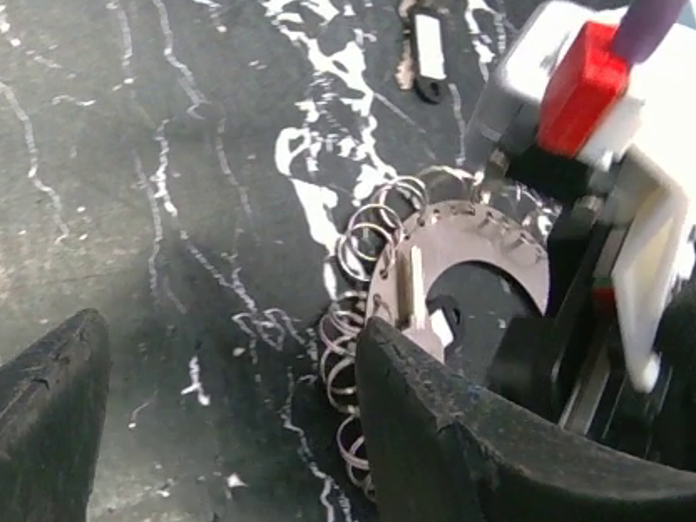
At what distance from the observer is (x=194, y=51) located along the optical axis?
0.859ft

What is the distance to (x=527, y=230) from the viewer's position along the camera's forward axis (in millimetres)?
355

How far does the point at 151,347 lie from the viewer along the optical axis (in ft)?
0.75

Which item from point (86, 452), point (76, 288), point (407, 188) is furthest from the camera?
point (407, 188)

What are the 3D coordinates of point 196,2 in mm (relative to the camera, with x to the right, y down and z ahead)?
(-57, -98, 266)

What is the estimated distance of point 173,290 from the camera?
0.24 meters

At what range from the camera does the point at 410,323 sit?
295 mm

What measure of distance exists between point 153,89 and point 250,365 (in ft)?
0.34

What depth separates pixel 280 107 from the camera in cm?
28.0

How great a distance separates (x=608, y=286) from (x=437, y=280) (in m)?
0.14

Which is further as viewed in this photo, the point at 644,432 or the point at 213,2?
the point at 213,2

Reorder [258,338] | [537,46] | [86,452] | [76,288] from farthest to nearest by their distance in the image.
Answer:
[258,338] → [76,288] → [537,46] → [86,452]

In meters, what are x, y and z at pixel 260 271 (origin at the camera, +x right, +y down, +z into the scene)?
(-0.032, 0.004, 0.260)

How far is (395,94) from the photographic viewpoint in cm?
32.1

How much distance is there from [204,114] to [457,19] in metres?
0.16

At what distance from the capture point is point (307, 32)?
29.7 centimetres

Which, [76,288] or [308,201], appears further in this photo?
[308,201]

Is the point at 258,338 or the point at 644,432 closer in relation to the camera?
the point at 644,432

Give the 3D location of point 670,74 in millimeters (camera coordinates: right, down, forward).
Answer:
(64, -38, 154)

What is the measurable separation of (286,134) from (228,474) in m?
0.13

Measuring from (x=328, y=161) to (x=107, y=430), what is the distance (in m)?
0.14

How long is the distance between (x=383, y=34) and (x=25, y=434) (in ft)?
0.89

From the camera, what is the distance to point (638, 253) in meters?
0.17
